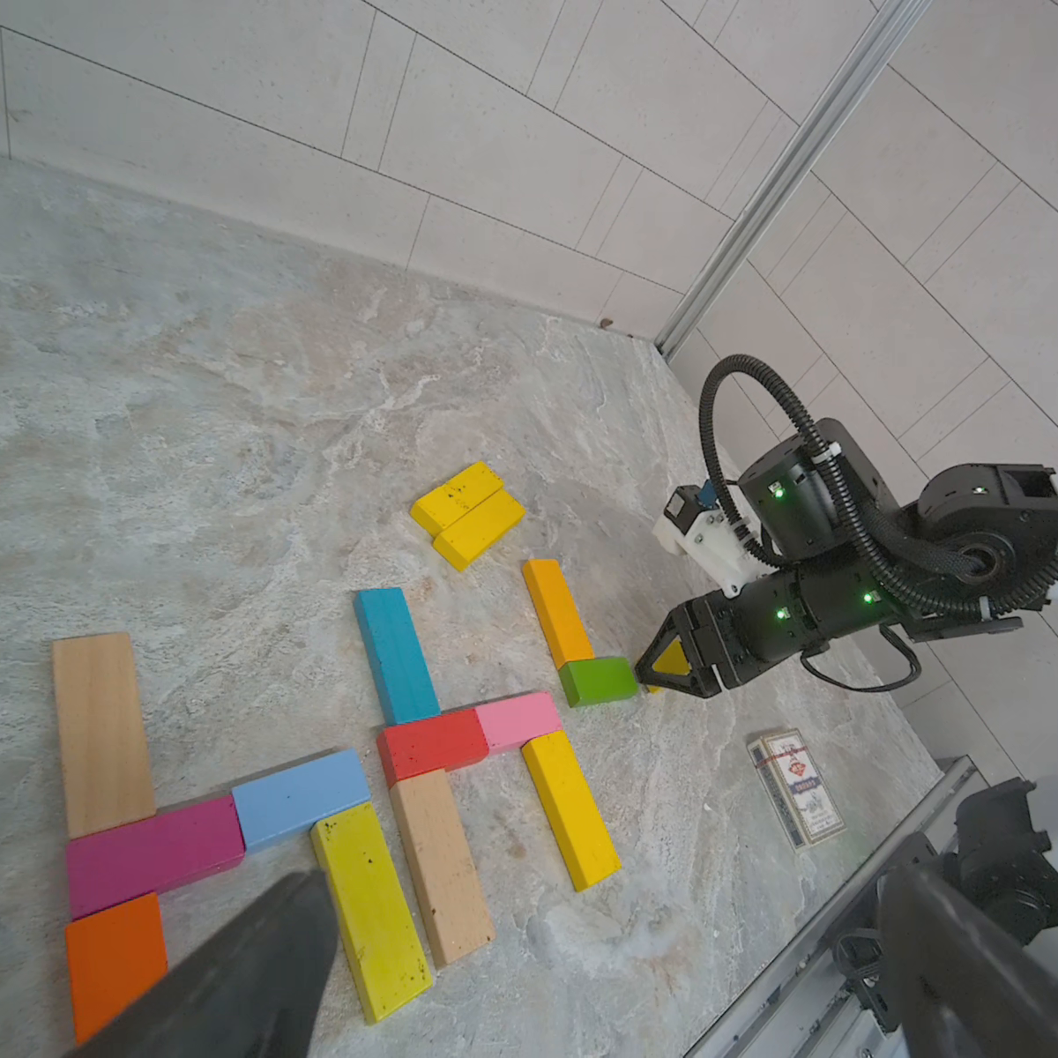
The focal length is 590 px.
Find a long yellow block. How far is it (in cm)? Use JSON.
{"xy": [548, 589], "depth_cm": 48.0}
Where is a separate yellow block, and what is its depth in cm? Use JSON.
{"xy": [472, 534], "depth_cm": 46.2}
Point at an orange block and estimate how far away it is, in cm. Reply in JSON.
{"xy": [119, 960], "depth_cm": 22.9}
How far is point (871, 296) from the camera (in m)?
0.79
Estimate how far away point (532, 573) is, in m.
0.48
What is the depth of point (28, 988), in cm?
21.5
